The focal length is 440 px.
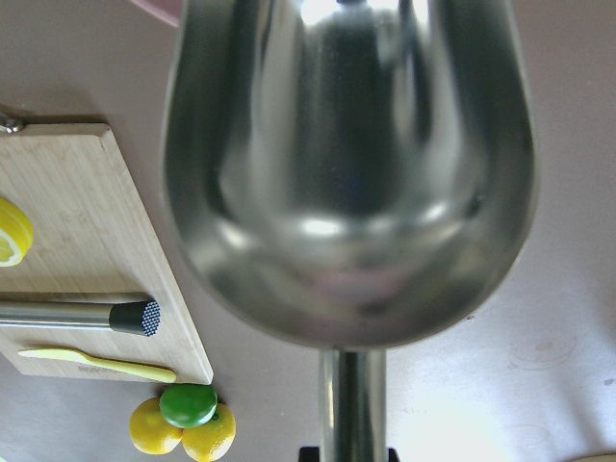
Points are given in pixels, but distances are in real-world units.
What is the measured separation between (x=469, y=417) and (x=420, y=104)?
53.3 centimetres

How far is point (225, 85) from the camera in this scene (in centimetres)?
11.1

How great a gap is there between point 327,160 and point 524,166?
12.3 centimetres

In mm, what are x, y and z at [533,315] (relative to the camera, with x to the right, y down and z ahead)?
(202, 77, 401)

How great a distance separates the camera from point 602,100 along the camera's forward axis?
0.857 ft

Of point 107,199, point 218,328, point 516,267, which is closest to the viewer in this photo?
point 107,199

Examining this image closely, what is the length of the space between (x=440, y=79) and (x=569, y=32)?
17.8 cm

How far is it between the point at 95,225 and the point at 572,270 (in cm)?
38.1

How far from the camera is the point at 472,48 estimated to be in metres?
0.138

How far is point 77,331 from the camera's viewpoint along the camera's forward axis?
45.5 cm

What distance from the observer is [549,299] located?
0.385 metres

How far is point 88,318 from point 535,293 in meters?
0.392

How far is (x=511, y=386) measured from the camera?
0.487 m

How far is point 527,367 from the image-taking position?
45.8cm

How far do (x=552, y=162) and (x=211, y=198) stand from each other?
0.264 m

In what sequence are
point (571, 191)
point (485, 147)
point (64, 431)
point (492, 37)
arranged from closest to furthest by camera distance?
point (485, 147)
point (492, 37)
point (571, 191)
point (64, 431)

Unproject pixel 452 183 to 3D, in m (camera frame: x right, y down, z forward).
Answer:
(0.036, -0.012, 0.111)

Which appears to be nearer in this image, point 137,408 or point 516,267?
point 516,267

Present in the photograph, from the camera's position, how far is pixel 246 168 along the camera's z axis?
4.03 inches

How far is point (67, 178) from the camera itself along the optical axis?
0.318m

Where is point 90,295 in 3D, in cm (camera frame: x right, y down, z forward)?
(-20.2, 6.2, 41.2)

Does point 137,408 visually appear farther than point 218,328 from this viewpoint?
Yes
